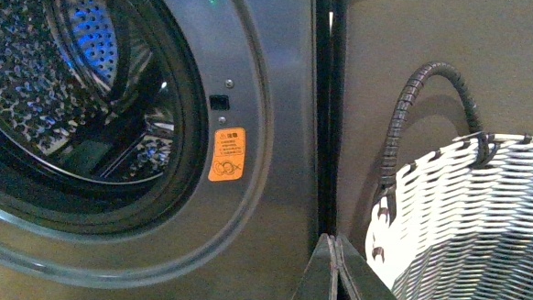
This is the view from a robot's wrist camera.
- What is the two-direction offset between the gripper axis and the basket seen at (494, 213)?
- The in-plane displacement from the gripper axis to the basket seen at (494, 213) amounts to 0.206m to the right and 0.171m down.
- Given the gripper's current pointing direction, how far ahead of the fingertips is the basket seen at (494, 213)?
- Along the gripper's pointing direction, the basket seen at (494, 213) lies ahead of the fingertips by 0.231m.
